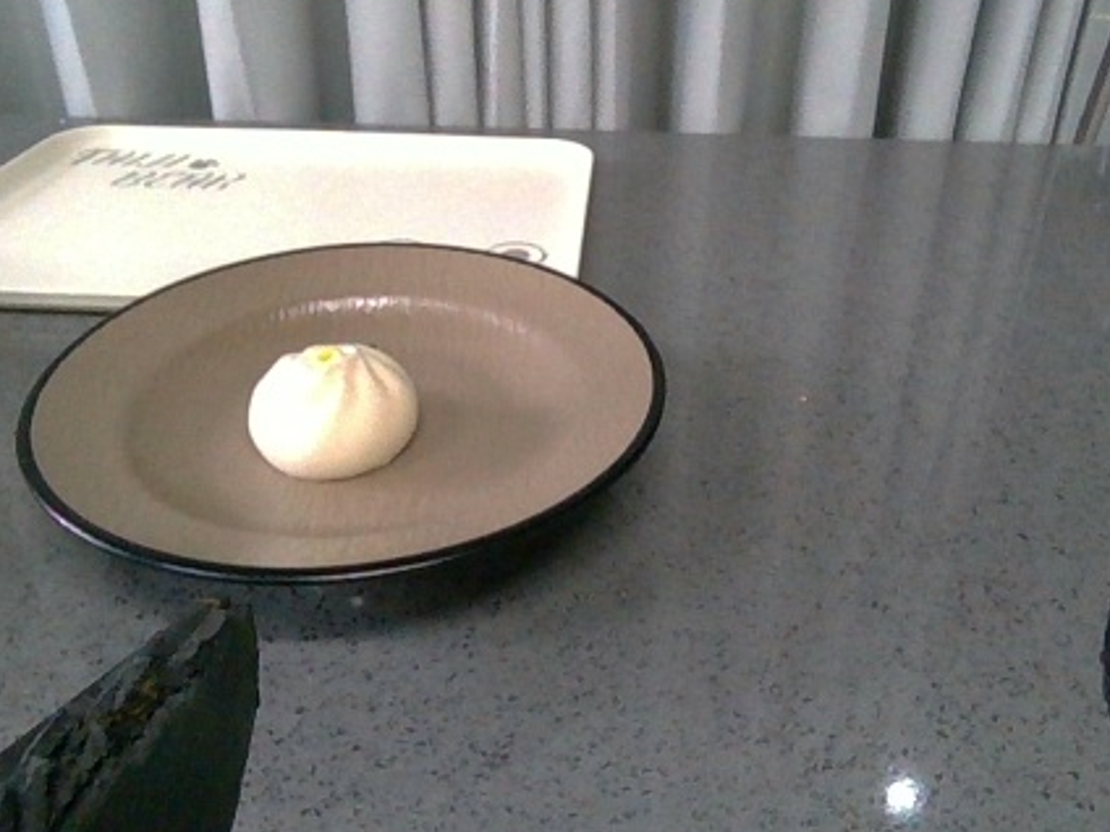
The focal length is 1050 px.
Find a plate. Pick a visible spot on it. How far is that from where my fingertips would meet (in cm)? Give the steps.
Where the fingertips would meet: at (656, 626), depth: about 10.0 cm
Plate: at (522, 406), depth: about 39.4 cm
Ahead = object depth - fingertip depth = 39.4 - 10.0 = 29.4 cm
Right of the fingertips: about -2.8 cm
Down from the fingertips: about -1.7 cm
Total distance = sqrt(ahead^2 + right^2 + down^2) = sqrt(29.4^2 + (-2.8)^2 + (-1.7)^2) = 29.6 cm
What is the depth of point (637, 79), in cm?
78.0
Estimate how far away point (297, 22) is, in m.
0.76
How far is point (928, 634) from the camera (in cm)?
32.8
